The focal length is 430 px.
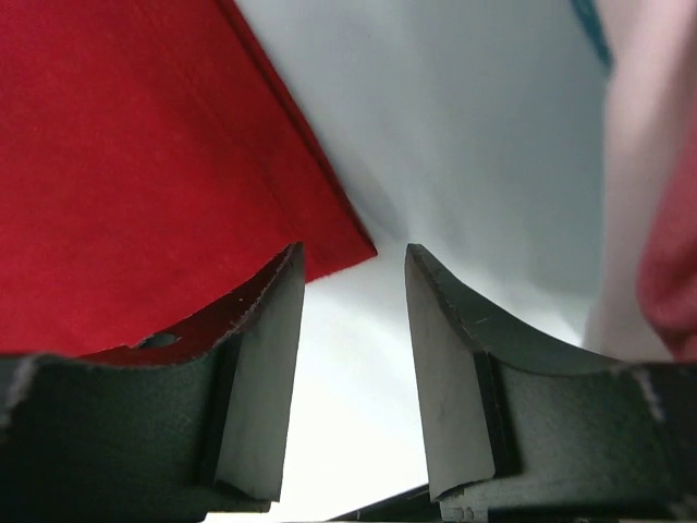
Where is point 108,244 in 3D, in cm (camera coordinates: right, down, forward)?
(-9.8, -0.8, 16.8)

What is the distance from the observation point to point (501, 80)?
0.395ft

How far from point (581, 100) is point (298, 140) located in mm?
85

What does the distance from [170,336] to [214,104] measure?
0.09 metres

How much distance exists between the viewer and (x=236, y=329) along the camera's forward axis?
0.08m

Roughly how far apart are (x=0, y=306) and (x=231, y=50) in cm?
15.8

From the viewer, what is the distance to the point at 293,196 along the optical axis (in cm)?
14.8

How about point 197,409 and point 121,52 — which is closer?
point 197,409

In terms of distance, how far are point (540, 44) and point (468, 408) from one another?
0.10 metres

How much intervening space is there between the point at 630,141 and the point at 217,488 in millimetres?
139

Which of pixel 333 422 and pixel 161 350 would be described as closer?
pixel 161 350

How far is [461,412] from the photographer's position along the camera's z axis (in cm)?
7.7

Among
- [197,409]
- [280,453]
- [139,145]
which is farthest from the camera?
[139,145]

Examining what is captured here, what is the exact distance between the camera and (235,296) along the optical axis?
0.10m

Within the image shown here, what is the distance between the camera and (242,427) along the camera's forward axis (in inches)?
3.10

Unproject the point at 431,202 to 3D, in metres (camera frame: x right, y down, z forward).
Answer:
(0.025, -0.020, 0.138)

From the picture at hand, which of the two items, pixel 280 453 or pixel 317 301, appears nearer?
pixel 280 453

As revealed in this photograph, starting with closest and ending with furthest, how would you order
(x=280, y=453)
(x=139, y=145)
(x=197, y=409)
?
(x=197, y=409)
(x=280, y=453)
(x=139, y=145)

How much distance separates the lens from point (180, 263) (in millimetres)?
168

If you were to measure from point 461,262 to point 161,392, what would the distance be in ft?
0.37

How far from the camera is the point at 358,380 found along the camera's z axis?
170 millimetres

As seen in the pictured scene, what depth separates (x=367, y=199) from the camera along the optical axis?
0.465 ft

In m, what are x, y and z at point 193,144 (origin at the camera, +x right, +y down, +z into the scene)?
(-0.055, -0.041, 0.145)
